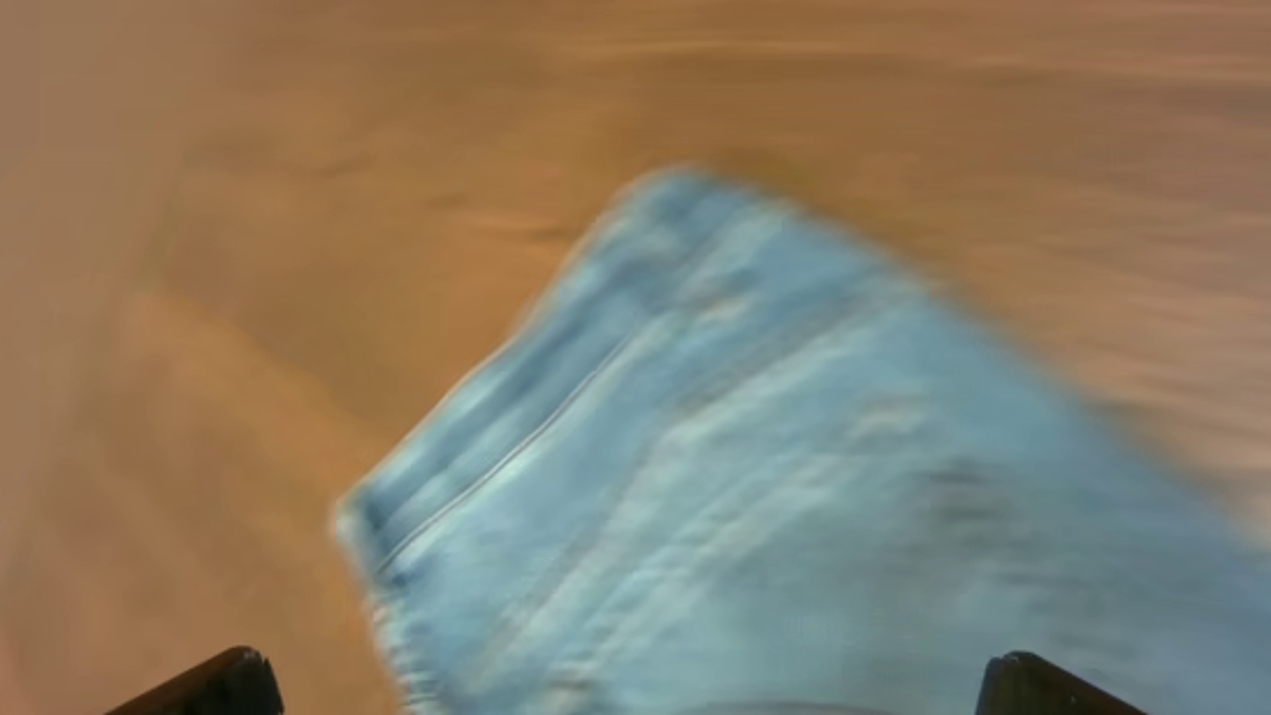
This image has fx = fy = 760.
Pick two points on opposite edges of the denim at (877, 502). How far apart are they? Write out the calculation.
Actual span ≈ 32.6 cm
Endpoints: (344, 502), (1207, 502)
Span in pixels = 1207 - 344 = 863 px
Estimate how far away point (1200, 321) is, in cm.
19.2
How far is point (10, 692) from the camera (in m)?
0.525
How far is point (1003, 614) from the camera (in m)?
0.202
